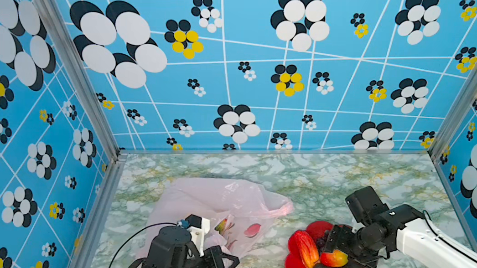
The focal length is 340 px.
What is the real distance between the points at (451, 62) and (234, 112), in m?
0.680
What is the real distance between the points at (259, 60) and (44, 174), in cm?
67.2
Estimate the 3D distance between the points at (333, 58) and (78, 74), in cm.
75.3
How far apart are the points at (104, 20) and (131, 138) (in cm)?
43.0
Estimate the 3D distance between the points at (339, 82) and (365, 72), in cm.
8.2
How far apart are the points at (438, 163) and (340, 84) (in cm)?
51.5
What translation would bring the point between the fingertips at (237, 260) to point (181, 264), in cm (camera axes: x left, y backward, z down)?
9.1, 15.8, -2.9
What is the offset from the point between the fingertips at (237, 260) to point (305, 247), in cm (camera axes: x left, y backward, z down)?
-17.8, -18.1, 0.8
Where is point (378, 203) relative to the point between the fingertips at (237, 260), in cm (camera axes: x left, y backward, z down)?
-29.5, 4.1, -12.8
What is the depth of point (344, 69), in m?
1.023
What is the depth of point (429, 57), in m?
0.985
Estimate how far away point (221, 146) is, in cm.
125.8
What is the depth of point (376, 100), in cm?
110.6
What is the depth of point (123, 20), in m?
0.900
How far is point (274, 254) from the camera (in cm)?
97.8
